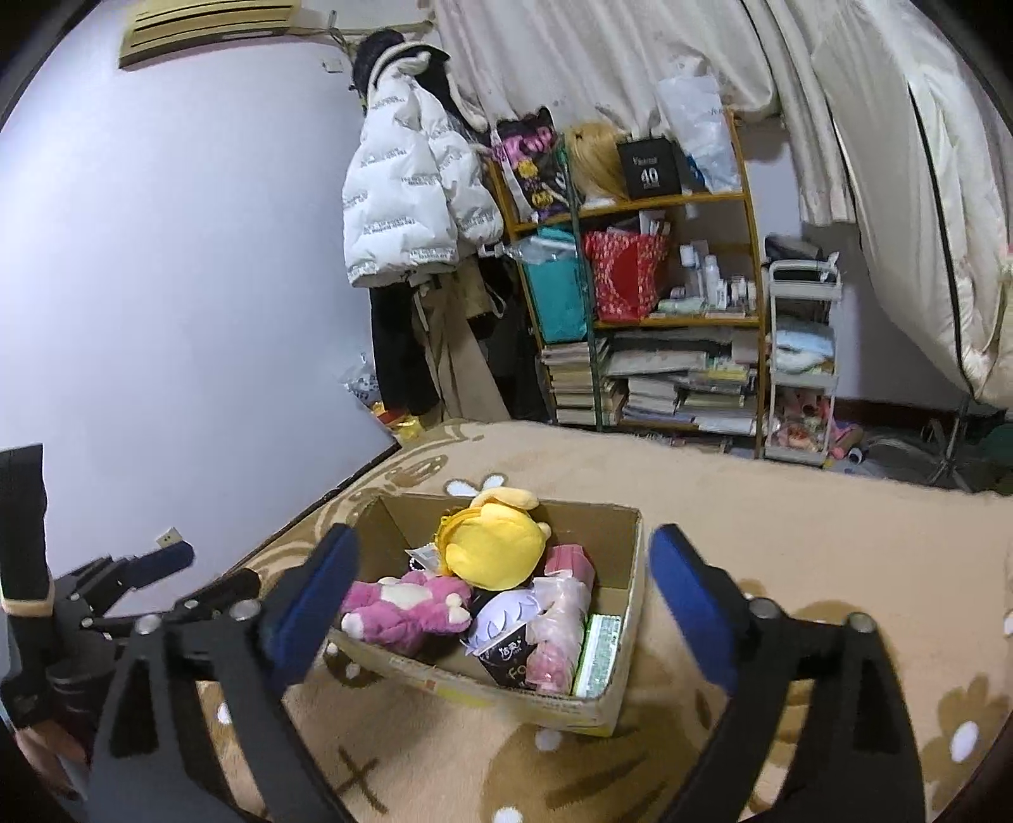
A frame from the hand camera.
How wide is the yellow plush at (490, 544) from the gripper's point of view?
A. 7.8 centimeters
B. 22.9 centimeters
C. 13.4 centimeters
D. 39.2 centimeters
A.
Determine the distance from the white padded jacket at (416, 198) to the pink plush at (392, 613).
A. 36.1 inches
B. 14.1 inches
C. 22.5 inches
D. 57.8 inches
A.
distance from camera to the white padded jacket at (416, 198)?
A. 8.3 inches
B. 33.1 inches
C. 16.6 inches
B.
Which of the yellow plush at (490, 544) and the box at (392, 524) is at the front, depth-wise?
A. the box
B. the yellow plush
B.
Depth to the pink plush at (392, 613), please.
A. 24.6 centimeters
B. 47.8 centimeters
A.
